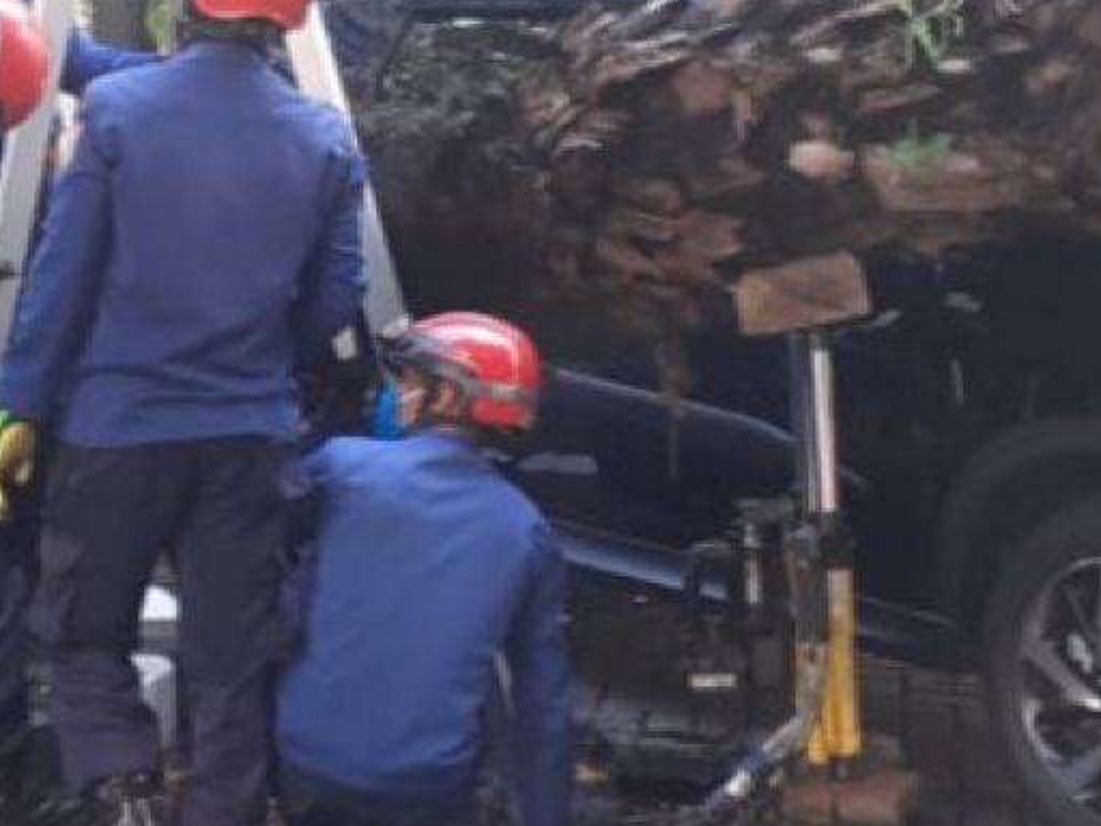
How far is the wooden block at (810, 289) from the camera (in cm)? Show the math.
Endpoints: (732, 308), (869, 283)
Actual size ≈ 27.3 cm
Apparent size = √((869 - 732)² + (308 - 283)²) = 139 px
Focal length ≈ 2640 px
Distance from the camera = focal length · actual size / apparent size = 2640 · 27.3 / 139 = 518.5 cm
